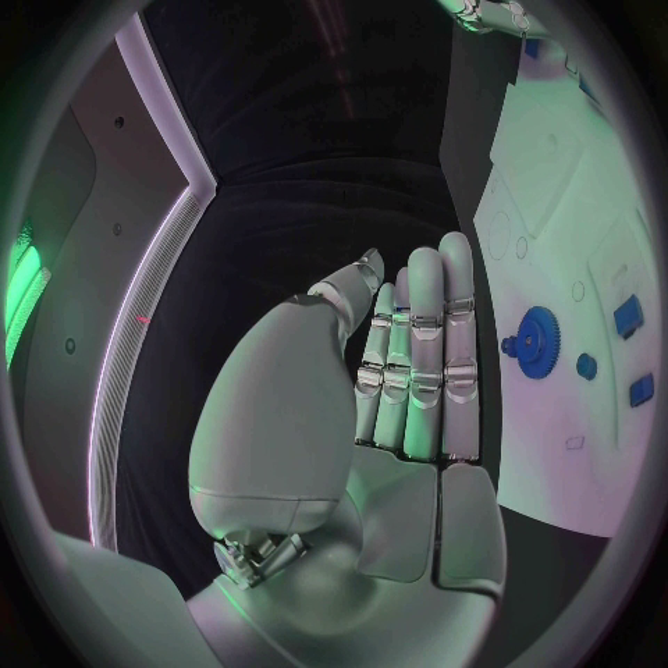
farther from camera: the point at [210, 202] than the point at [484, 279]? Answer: Yes
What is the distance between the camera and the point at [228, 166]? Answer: ~1.201 metres
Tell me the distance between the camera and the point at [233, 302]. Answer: ~0.774 metres
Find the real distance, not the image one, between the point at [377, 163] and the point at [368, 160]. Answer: ~0.066 metres
